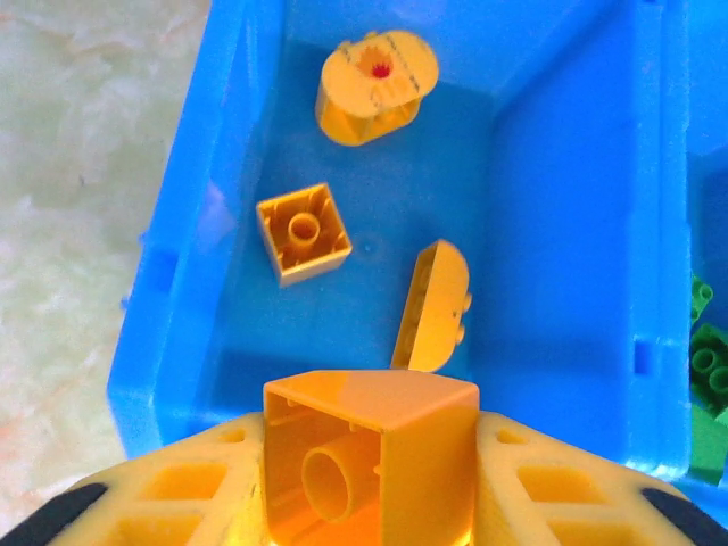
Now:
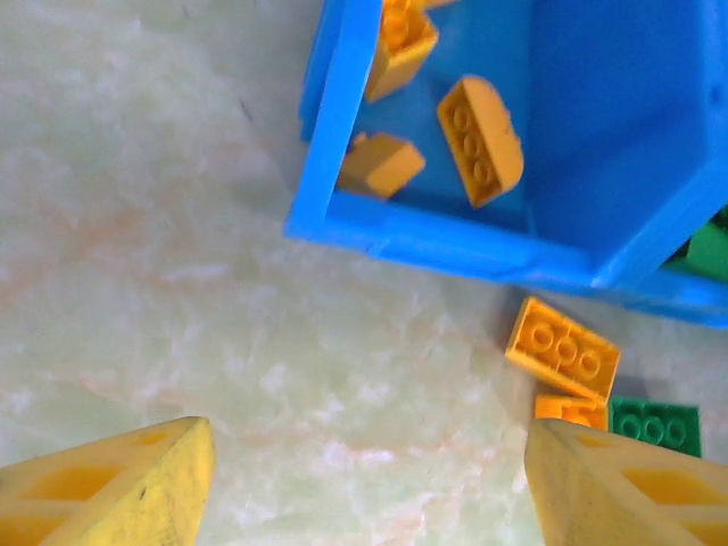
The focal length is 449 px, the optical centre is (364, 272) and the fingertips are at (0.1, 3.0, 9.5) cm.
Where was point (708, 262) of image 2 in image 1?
[702, 456]
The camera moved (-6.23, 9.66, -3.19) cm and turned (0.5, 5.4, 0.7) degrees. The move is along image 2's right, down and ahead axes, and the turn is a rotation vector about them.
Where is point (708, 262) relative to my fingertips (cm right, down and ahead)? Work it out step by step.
Same point in image 1: (702, 456)
Lens distortion: small
Corrected for the turn = (702, 456) rotated by (-0.5, -5.4, -0.7) degrees = (643, 445)
Disparity in y = 445 - 262 = 183 px
Pixels from centre = 445 - 272 = 173 px
Depth = (focal length * move down - pixels from centre * move ahead) / disparity = (449 * 9.66 - 173 * (-3.19)) / 183 = (4337.34 - (-551.87)) / 183 = 4889.21 / 183 = 26.7 cm
Right of the camera ~ 20.8 cm
Down from the camera ~ -0.6 cm
Offset = (right, down, depth) - fingertips = (20.8, -0.6, 26.7) - (0.1, 3.0, 9.5) = (20.7, -3.6, 17.2) cm
Would the fingertips close on that exact spot? no
